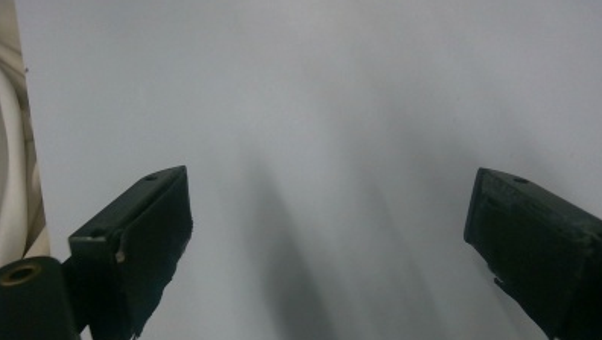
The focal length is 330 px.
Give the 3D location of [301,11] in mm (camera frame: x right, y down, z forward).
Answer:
(0, -82, 169)

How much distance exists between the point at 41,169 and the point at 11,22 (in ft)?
0.545

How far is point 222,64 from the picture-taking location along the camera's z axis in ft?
0.539

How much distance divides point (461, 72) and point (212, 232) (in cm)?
13.3

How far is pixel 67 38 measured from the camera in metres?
0.178

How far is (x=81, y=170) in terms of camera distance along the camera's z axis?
15.5 centimetres

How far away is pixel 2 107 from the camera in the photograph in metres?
0.209

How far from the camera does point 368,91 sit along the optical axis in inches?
6.03

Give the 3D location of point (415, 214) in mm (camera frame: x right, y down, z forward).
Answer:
(47, 18, 136)

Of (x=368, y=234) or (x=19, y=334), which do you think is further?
(x=368, y=234)

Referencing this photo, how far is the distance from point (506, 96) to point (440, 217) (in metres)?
0.064

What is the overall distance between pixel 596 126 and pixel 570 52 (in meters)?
0.037

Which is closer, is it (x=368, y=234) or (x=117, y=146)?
(x=368, y=234)

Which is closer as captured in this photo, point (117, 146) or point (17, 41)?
point (117, 146)

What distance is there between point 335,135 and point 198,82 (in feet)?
0.241

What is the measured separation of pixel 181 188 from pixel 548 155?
0.144 meters

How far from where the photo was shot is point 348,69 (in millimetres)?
157

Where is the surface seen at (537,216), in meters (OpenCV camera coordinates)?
(0.044, 0.009, 0.062)

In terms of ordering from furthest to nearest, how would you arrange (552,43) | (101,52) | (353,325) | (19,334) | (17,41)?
(17,41), (101,52), (552,43), (353,325), (19,334)

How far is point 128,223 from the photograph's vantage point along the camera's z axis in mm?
66

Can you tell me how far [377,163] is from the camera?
5.63 inches

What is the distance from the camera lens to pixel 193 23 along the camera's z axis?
173mm

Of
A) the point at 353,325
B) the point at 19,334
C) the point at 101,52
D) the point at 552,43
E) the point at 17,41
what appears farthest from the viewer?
the point at 17,41
